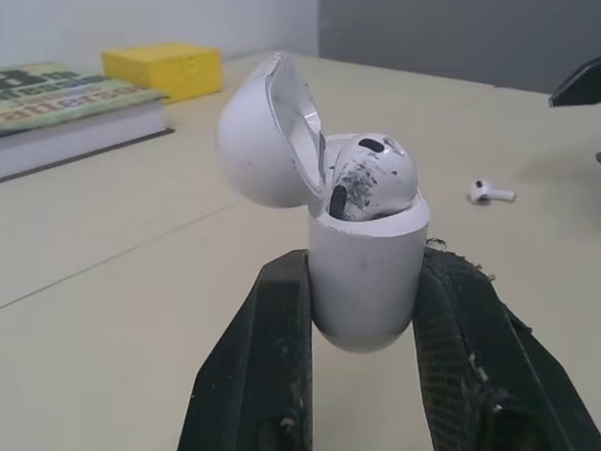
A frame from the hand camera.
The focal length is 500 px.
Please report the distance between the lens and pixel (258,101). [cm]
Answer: 7.0
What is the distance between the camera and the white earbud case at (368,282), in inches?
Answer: 3.1
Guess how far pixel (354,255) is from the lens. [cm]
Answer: 7.6
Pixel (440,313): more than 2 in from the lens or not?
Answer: yep
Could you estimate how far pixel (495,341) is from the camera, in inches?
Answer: 2.6
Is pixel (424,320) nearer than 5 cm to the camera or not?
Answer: nope
